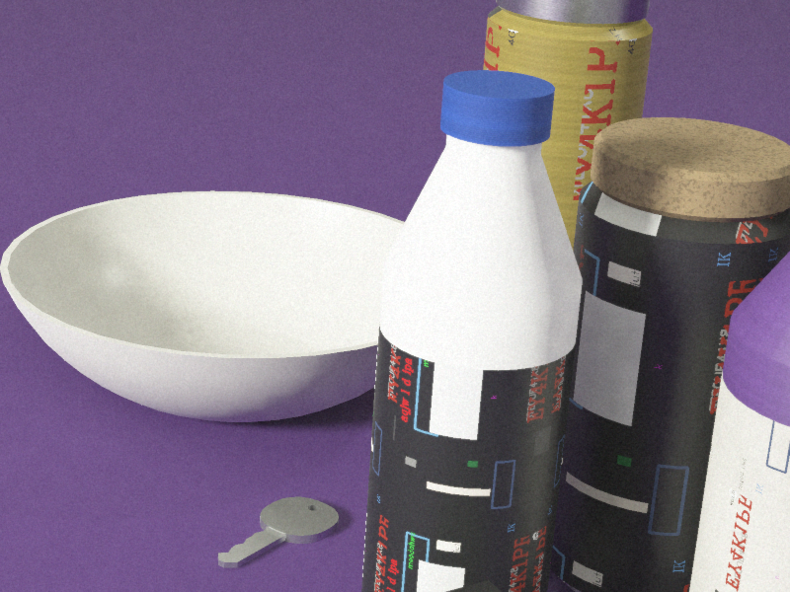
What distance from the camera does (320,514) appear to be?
57.8 cm

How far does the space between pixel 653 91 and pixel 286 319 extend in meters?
0.532

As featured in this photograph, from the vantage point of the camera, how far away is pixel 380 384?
47.0 cm

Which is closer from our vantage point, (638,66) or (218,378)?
(218,378)

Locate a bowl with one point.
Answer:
[210, 299]

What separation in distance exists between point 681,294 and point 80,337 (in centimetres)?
22.6

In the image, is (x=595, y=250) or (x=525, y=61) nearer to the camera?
(x=595, y=250)

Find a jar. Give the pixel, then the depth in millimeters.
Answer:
[658,337], 495 millimeters

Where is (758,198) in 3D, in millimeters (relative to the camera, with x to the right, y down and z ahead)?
(106, -28, 483)

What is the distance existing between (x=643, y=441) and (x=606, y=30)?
0.274 m

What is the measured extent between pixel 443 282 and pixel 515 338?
0.025 m

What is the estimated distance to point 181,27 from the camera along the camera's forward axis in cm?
127.7

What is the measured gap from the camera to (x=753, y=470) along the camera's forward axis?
453mm

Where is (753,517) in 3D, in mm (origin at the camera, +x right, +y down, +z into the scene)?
(98, 61, 456)

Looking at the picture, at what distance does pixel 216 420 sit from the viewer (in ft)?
2.081

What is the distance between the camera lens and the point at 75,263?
2.320ft

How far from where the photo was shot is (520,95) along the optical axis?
1.435 feet

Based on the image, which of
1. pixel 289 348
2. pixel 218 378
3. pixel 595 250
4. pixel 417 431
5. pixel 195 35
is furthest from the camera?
pixel 195 35

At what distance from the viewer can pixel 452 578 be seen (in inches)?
18.56
